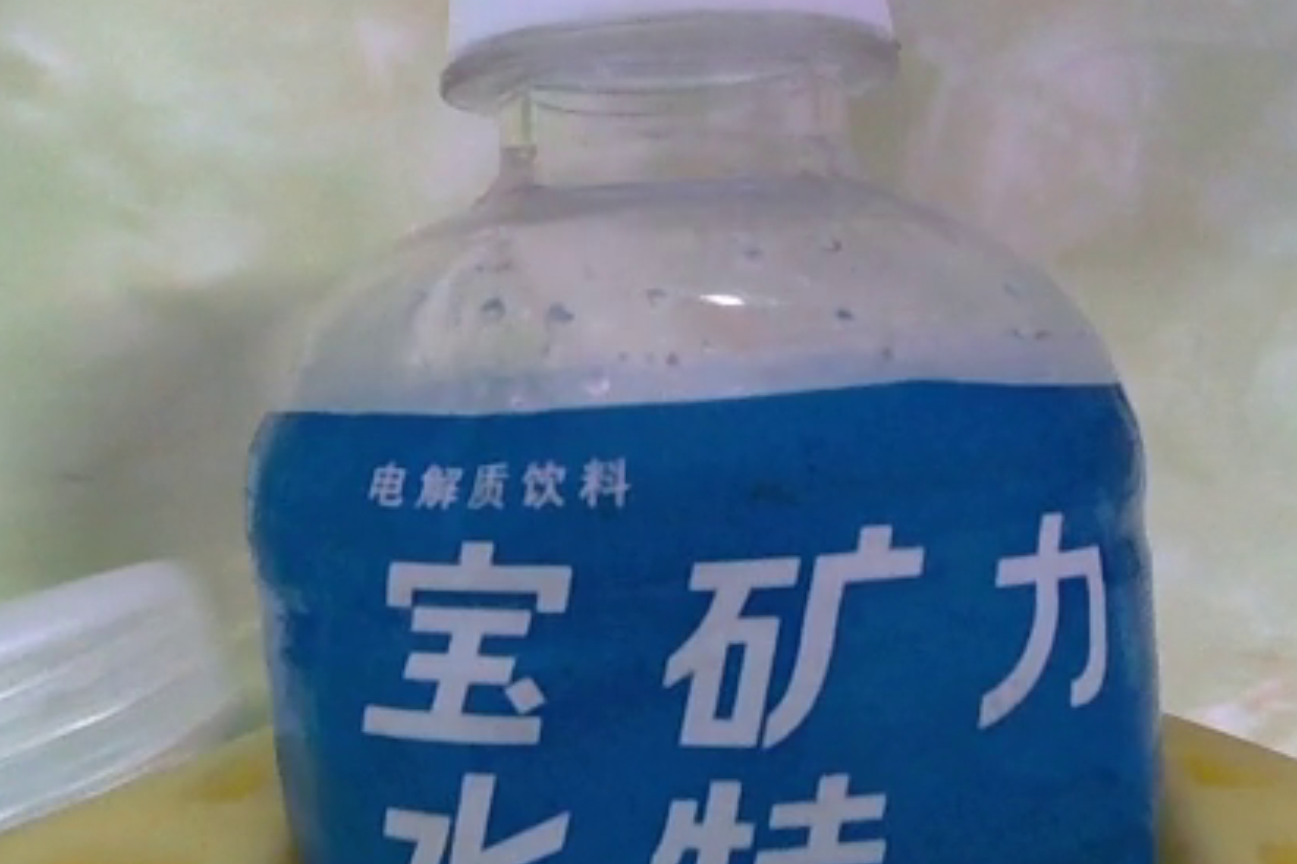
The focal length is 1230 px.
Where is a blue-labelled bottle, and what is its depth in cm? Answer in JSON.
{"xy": [705, 554], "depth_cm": 6.2}
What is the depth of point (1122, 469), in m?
0.07
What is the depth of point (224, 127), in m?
0.17
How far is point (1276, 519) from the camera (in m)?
0.17
